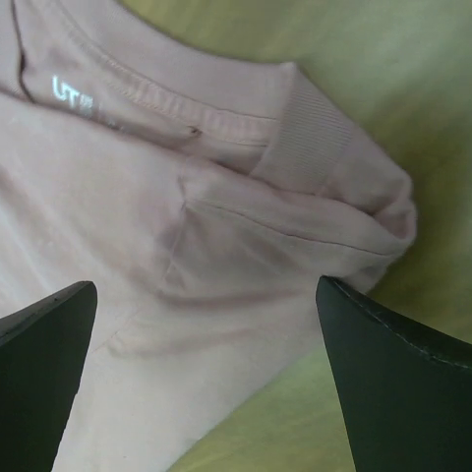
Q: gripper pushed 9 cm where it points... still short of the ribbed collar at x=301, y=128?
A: Nope
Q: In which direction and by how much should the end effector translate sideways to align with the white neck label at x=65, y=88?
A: For the white neck label at x=65, y=88: 6.4 cm to the left.
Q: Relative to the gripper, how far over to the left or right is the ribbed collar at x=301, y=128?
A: Estimate: 3.4 cm to the right.
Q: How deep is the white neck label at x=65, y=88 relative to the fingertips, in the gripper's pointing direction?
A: 8.3 cm more.
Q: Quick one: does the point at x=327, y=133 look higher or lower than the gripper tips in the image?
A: The point at x=327, y=133 is higher in the image.
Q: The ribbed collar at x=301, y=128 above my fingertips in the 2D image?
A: Yep.
